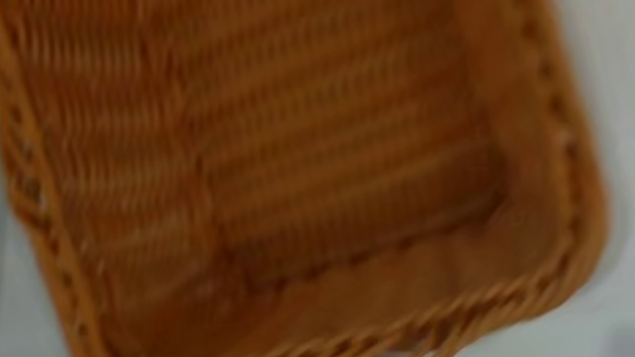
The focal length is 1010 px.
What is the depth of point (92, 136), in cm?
40.0
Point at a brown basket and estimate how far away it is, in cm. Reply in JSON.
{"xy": [294, 128], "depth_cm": 43.6}
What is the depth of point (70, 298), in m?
0.371
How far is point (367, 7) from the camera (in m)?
0.424
